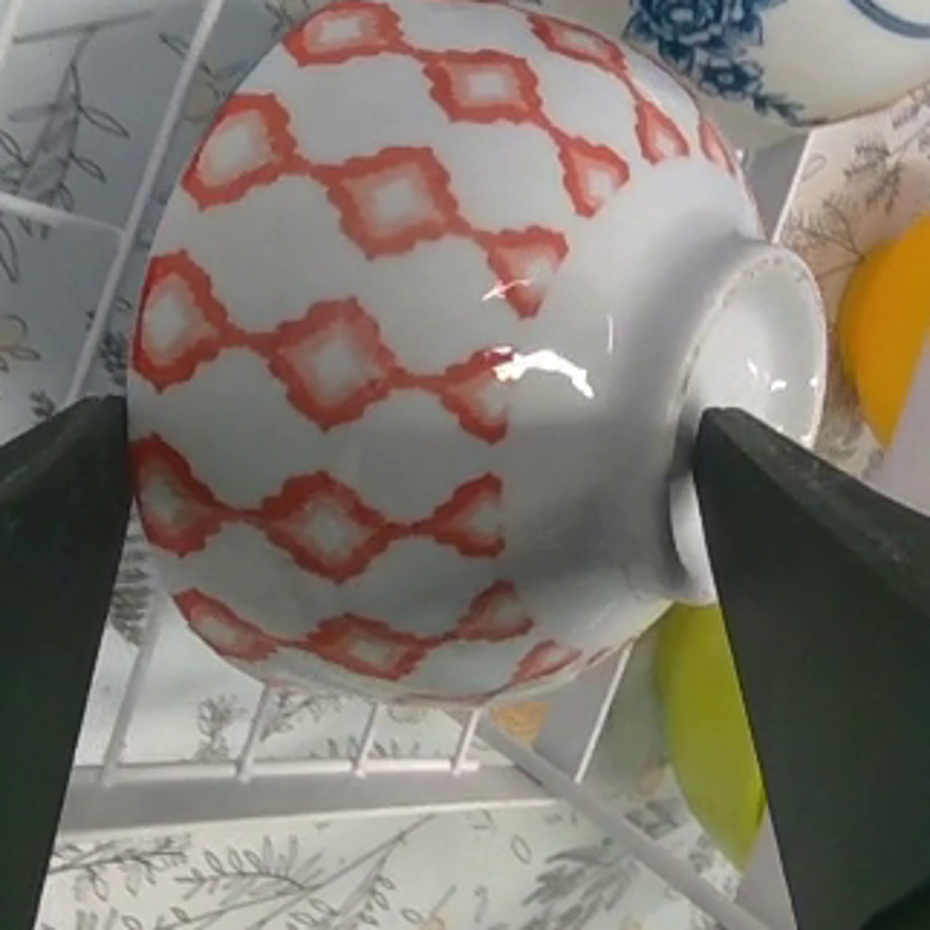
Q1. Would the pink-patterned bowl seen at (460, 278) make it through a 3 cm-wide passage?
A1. No

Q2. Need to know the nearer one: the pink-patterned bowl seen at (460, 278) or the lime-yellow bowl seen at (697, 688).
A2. The pink-patterned bowl

